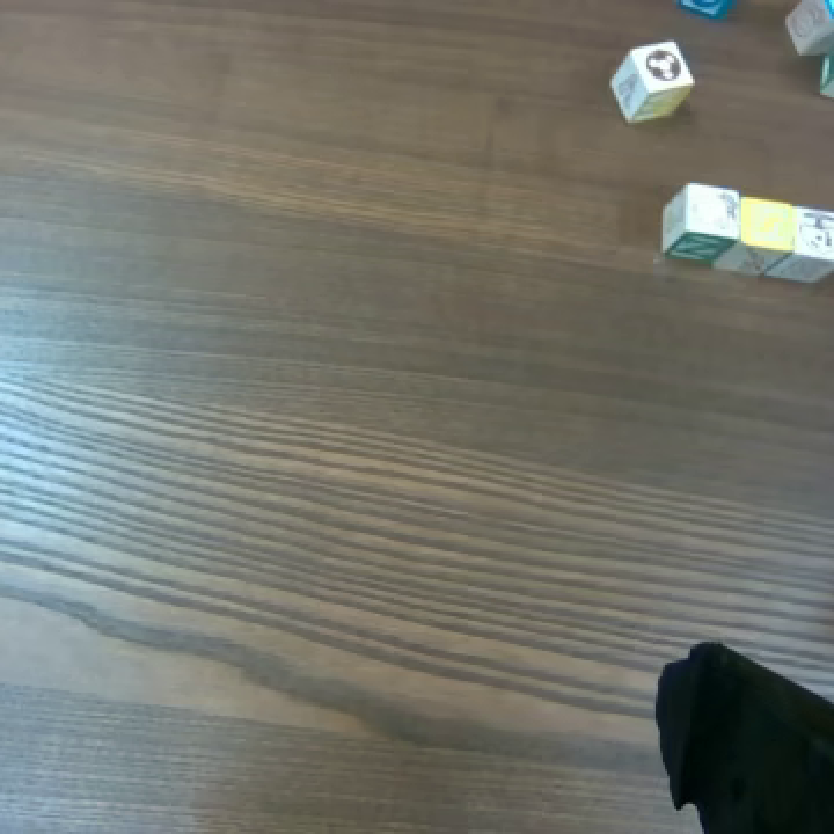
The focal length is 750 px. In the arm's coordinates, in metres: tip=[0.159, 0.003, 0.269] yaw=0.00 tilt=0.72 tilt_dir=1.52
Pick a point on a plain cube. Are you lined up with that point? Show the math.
Plain cube: pixel (698, 223)
Spot straight below the gripper: (292, 639)
Error right in the image: about 0.216 m
Error up in the image: about 0.219 m
Image right, in the arm's axes = (cos(yaw), sin(yaw)) = (cos(0.00), sin(0.00)) = (1.000, 0.000)
Image up, in the arm's axes = (-sin(yaw), cos(yaw)) = (0.000, 1.000)
Move = error right * image right + error up * image up = 0.216 * (1.000, 0.000) + 0.219 * (0.000, 1.000) = (0.216, 0.219) m
New position = tip + move = (0.159, 0.003) + (0.216, 0.219) = (0.375, 0.222) m
Length of the move = sqrt(0.216^2 + 0.219^2) = 0.308 m
Lined up (within 0.02 m)? 0.308 >= 0.02, so no
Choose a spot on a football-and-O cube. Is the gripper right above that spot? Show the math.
Football-and-O cube: pixel (765, 242)
Spot straight below the gripper: (292, 639)
Error right in the image: about 0.253 m
Error up in the image: about 0.210 m
Image right, in the arm's axes = (cos(yaw), sin(yaw)) = (cos(0.00), sin(0.00)) = (1.000, 0.000)
Image up, in the arm's axes = (-sin(yaw), cos(yaw)) = (0.000, 1.000)
Move = error right * image right + error up * image up = 0.253 * (1.000, 0.000) + 0.210 * (0.000, 1.000) = (0.253, 0.210) m
New position = tip + move = (0.159, 0.003) + (0.253, 0.210) = (0.412, 0.213) m
Length of the move = sqrt(0.253^2 + 0.210^2) = 0.329 m
Lined up (within 0.02 m)? 0.329 >= 0.02, so no
